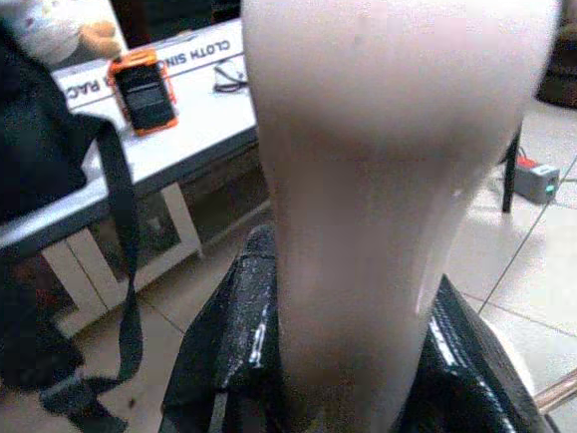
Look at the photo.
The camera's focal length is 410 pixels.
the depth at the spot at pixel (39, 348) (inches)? 11.8 in
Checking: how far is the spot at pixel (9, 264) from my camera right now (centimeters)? 33.2 cm
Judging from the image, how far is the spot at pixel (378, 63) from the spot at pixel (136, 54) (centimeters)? 52.1 cm
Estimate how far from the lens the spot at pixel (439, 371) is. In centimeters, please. 5.4 cm
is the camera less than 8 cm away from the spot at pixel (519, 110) Yes
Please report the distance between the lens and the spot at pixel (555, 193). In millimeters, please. 1277 mm
